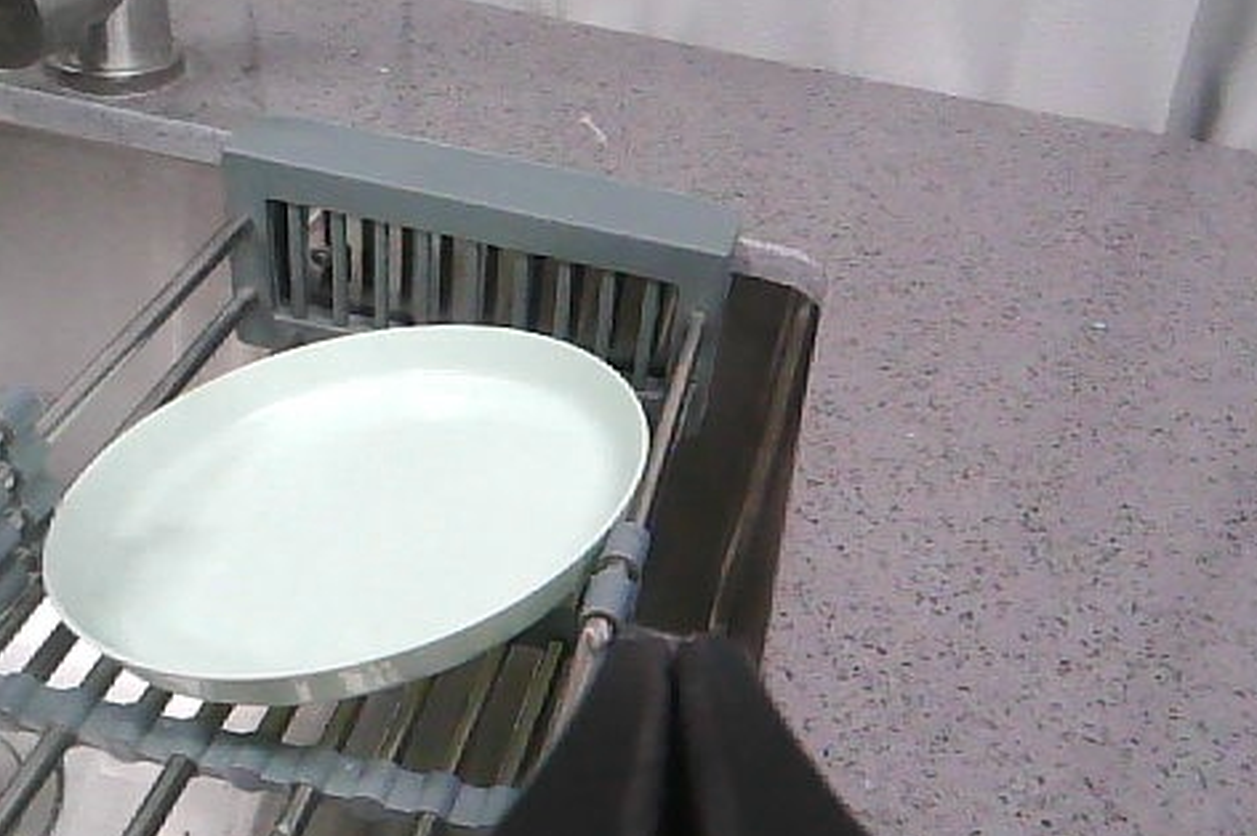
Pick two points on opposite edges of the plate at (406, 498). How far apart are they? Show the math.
Physical size ≈ 17.4 cm
Endpoints: (55, 599), (644, 431)
Size in the image = sqrt((644 - 55)^2 + (599 - 431)^2) = 612 px
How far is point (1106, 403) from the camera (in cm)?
43.0
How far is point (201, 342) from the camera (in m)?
0.486
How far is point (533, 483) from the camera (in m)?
0.428
